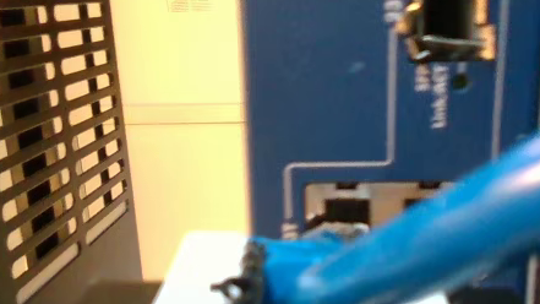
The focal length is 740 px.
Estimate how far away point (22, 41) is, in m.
0.367
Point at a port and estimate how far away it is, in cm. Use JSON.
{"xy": [445, 25], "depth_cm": 10.6}
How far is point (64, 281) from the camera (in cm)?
41.6
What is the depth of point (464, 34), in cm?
10.6
